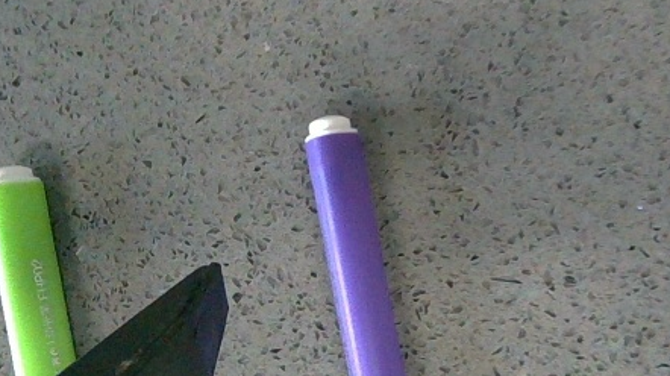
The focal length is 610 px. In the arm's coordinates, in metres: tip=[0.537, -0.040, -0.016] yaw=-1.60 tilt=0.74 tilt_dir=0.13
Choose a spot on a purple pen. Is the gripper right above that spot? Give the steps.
Purple pen: pixel (334, 146)
Where the gripper would land: (468, 291)
Error right in the picture ≈ -0.036 m
Error up in the picture ≈ 0.038 m
Picture right, in the arm's axes = (cos(yaw), sin(yaw)) = (cos(-1.60), sin(-1.60)) = (-0.029, -1.000)
Picture up, in the arm's axes = (-sin(yaw), cos(yaw)) = (1.000, -0.029)
Move = error right × picture right + error up × picture up = -0.036 × (-0.029, -1.000) + 0.038 × (1.000, -0.029) = (0.039, 0.035) m
New position = tip + move = (0.537, -0.040) + (0.039, 0.035) = (0.576, -0.005) m
Distance to move = √(0.039² + 0.035²) = 0.052 m
Lined up (within 0.02 m)? 0.052 ≥ 0.02, so no
